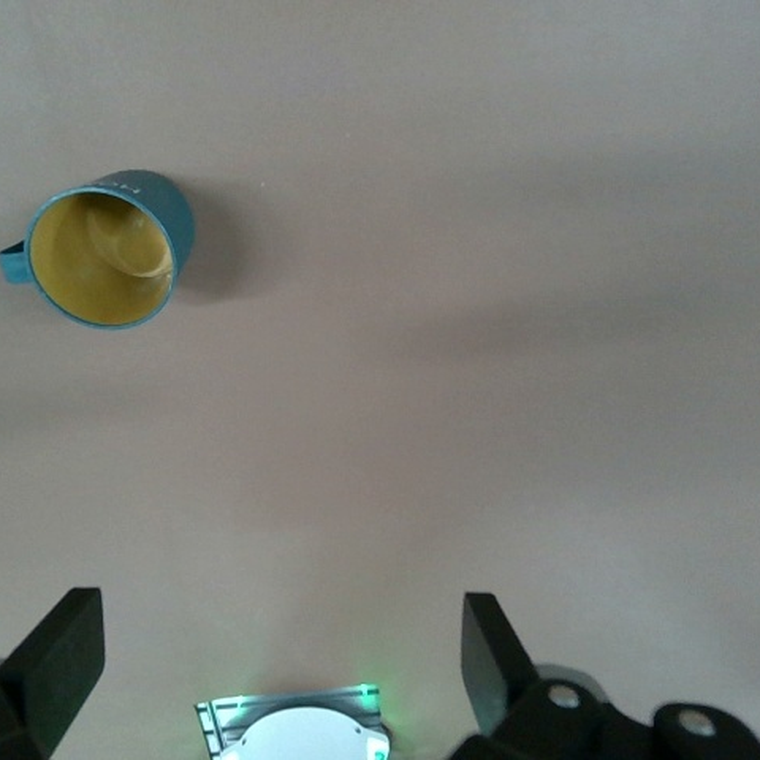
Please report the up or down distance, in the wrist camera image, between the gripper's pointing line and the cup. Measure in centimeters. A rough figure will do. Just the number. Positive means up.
12
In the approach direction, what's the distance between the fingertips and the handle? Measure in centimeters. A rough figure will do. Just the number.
20
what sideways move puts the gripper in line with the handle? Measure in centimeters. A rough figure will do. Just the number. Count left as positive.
17
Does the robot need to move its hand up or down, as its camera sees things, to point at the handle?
up
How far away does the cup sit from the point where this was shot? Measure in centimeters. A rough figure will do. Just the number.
43
